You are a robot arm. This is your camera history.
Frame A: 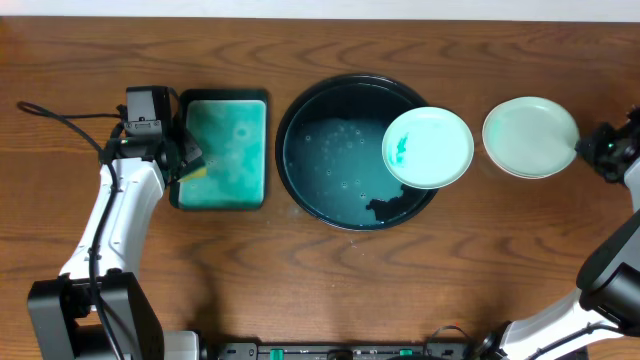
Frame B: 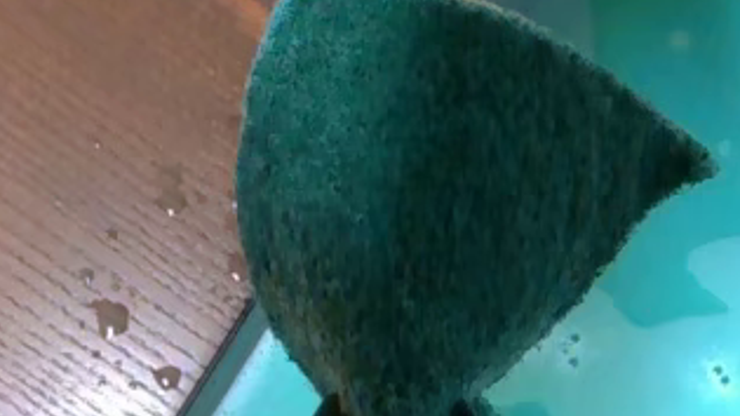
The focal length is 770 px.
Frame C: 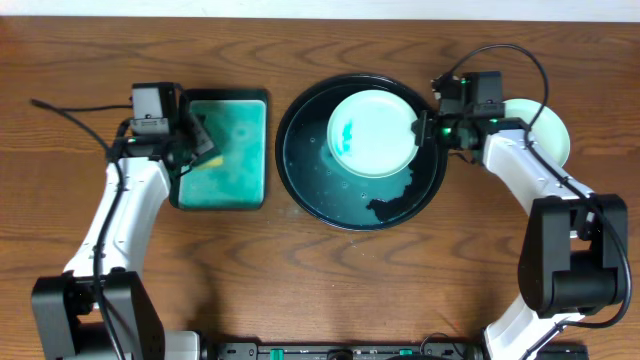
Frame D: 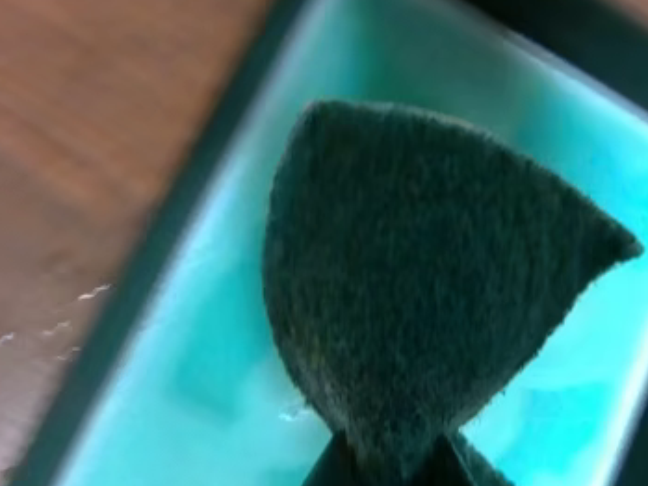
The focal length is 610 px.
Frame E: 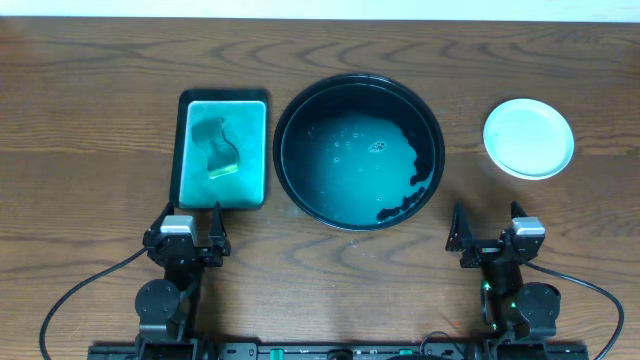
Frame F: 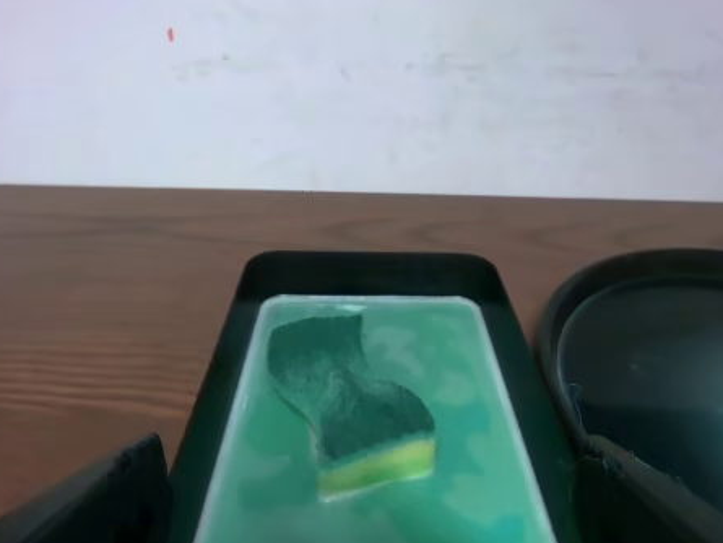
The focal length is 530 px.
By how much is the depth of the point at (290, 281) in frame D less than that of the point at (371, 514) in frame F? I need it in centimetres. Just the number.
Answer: 17.1
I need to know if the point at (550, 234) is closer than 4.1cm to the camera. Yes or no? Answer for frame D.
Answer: no
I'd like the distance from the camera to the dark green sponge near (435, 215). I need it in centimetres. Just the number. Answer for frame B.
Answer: 8.3
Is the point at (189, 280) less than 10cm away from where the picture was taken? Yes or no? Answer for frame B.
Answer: no
